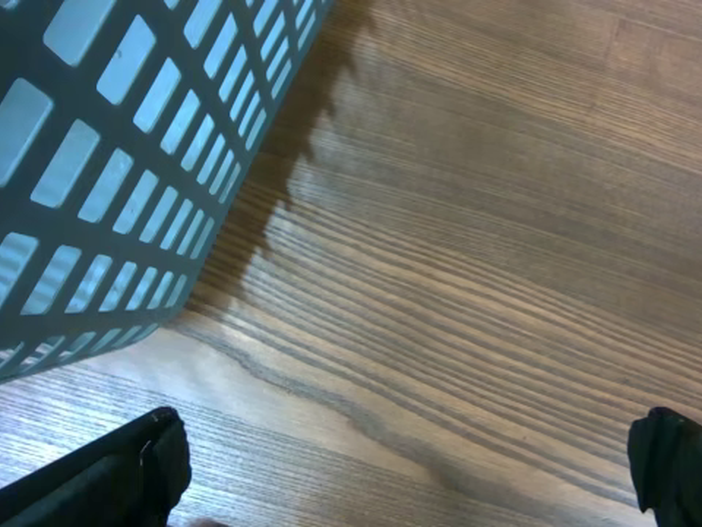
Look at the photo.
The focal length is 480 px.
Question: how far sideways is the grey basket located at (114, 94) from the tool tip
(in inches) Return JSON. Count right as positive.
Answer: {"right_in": -3.7}

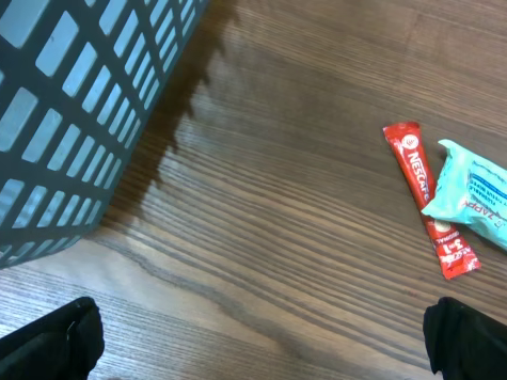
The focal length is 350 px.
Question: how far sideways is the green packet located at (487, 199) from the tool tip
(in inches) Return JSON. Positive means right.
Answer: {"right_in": 7.6}

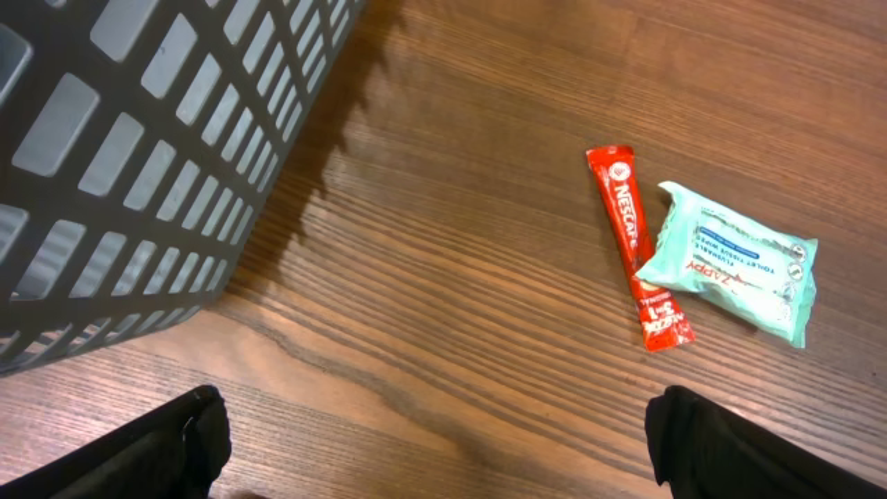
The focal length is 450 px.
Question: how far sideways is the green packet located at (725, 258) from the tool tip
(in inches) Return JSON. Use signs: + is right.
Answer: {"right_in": 7.6}

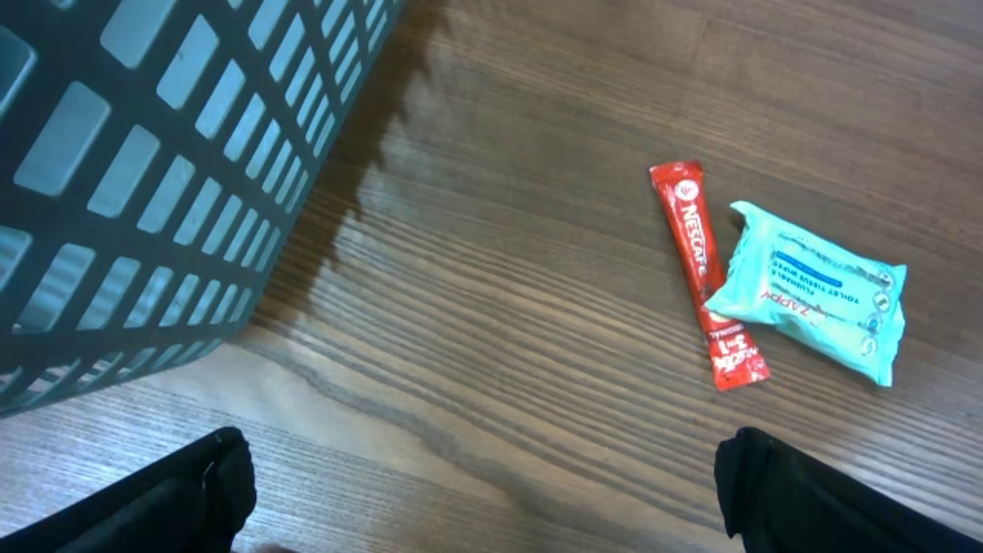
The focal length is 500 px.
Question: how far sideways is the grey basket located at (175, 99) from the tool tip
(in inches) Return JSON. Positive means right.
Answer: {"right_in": -3.7}

